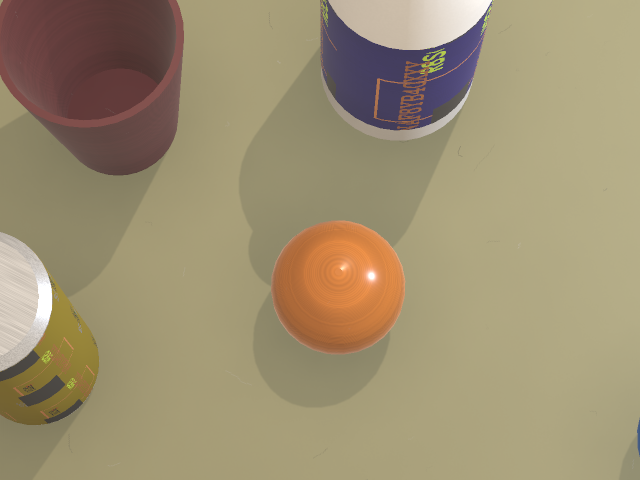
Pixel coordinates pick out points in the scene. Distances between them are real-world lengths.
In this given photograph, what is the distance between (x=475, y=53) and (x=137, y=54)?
0.152m

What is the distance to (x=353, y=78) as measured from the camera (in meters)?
0.675

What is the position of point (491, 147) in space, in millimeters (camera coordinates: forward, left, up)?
(732, -76, 41)

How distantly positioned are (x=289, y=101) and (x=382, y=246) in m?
0.099

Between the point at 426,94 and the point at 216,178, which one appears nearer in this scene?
the point at 426,94

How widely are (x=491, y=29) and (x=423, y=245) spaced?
0.106 metres

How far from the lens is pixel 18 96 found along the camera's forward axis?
0.631 metres

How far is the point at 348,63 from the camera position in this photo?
2.176 feet

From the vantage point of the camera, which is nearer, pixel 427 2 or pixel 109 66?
pixel 427 2

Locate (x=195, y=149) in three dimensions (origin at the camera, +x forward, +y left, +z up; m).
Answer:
(0.732, 0.055, 0.040)

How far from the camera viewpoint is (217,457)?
2.292ft

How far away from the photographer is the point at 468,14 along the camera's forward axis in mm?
607

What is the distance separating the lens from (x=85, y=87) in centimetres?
73.5

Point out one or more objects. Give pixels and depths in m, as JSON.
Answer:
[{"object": "cup", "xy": [97, 75], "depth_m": 0.737}]

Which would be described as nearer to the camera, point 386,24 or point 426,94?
point 386,24

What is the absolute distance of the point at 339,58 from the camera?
26.31 inches

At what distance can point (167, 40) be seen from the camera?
0.676 m

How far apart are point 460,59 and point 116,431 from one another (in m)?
0.215
